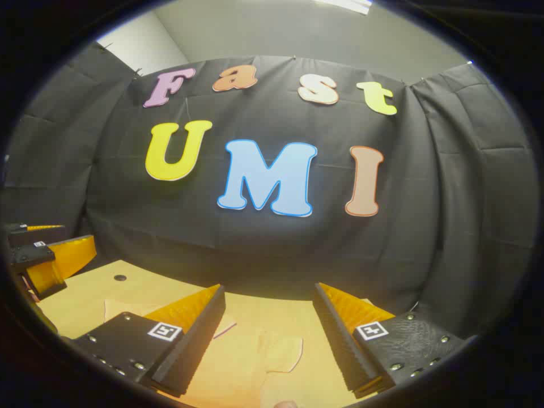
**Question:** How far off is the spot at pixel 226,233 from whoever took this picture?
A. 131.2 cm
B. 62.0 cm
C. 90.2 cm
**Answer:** B.

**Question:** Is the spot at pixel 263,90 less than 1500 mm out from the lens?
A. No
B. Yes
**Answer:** B.

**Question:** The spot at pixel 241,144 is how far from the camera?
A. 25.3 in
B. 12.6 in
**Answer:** A.

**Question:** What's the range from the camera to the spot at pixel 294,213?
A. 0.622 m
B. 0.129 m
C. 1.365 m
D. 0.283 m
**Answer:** A.

